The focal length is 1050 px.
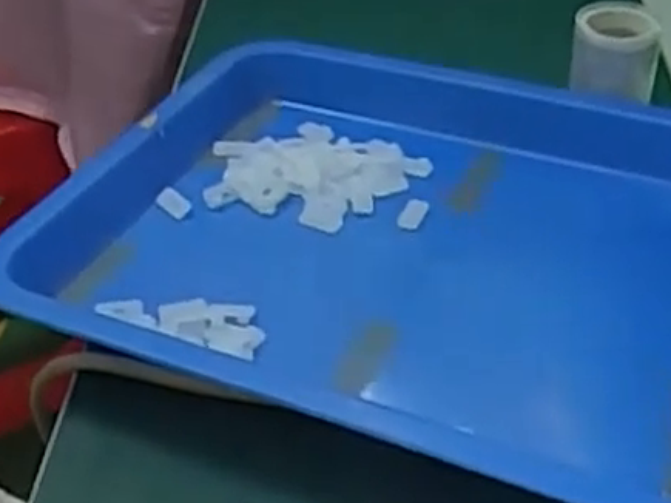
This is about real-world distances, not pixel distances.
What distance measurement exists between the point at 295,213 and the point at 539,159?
13.4 centimetres

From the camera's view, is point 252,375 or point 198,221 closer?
point 252,375

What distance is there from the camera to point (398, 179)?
0.53 meters

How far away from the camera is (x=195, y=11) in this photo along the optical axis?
2.933 ft

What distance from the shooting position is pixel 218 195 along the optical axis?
1.708 feet

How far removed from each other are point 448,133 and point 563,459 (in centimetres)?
20.4

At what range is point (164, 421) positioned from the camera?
0.42 metres

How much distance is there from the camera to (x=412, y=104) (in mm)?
567

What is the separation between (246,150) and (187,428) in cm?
17.8

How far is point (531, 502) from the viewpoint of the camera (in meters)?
0.38

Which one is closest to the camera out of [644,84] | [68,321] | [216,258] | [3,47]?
[68,321]

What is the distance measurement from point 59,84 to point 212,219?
0.57 meters

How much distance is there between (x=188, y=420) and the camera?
0.42 metres

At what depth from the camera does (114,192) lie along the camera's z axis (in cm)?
50.2

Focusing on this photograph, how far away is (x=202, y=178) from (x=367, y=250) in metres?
0.10

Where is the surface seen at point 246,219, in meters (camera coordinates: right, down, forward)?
(-0.044, -0.016, 0.516)

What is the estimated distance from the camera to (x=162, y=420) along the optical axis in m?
0.42

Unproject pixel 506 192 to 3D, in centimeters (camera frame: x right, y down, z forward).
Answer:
(8.7, -3.0, 53.5)

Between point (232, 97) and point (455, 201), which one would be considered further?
point (232, 97)

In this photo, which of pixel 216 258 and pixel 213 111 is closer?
pixel 216 258

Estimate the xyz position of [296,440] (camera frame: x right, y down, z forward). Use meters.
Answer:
(-0.015, 0.074, 0.410)

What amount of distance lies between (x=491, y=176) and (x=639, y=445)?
17.5 centimetres

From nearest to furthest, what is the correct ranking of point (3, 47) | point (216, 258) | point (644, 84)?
point (216, 258)
point (644, 84)
point (3, 47)
